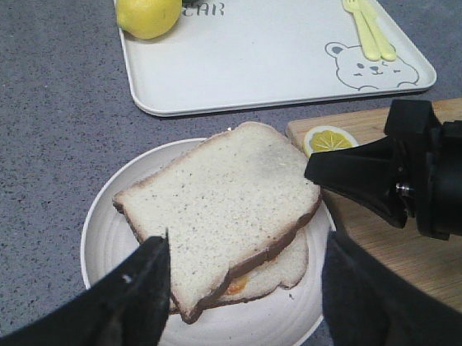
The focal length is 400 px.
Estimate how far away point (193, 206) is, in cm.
29.3
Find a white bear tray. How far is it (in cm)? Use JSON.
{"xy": [249, 47], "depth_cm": 50.7}
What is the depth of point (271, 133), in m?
0.323
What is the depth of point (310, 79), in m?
0.485
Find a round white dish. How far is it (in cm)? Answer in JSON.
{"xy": [240, 338], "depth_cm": 29.2}
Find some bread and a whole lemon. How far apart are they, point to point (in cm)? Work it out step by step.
Bread: pixel (232, 200), depth ~ 29.5 cm
Whole lemon: pixel (148, 10), depth ~ 44.5 cm
Gap across the image ~ 21.8 cm
Depth gap = 44.5 - 29.5 = 15.0 cm
Distance = sqrt(gap across the image**2 + depth gap**2) = sqrt(21.8**2 + 15.0**2) = 26.5 cm
